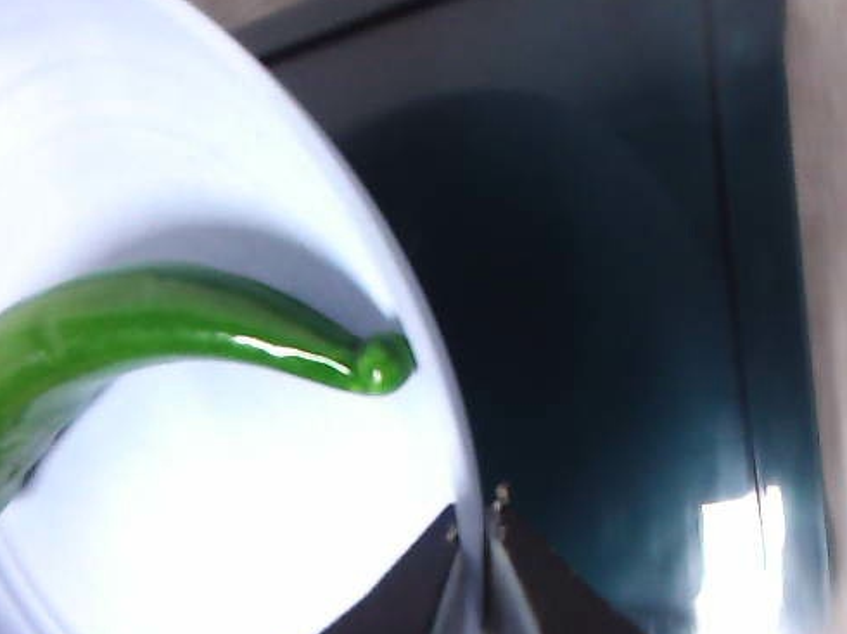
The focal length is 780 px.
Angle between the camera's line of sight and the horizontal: 57 degrees
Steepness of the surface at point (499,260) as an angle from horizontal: 1 degree
